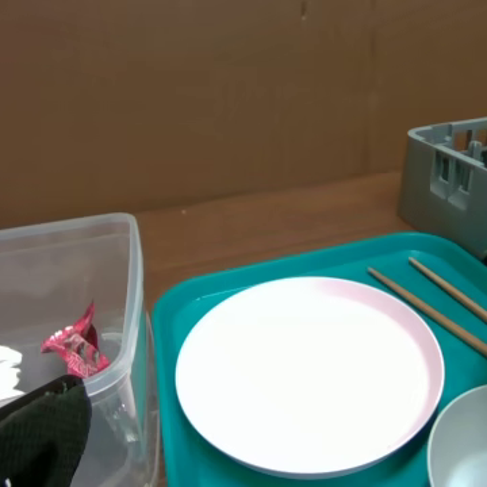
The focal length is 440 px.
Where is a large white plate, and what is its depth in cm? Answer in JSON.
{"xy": [310, 364], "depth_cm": 32.4}
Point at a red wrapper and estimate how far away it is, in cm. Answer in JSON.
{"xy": [73, 342], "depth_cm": 28.0}
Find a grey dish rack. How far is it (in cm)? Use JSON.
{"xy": [455, 195], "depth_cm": 44.8}
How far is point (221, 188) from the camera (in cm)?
60.9
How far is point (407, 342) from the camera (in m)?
0.329
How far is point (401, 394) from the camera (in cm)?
29.3
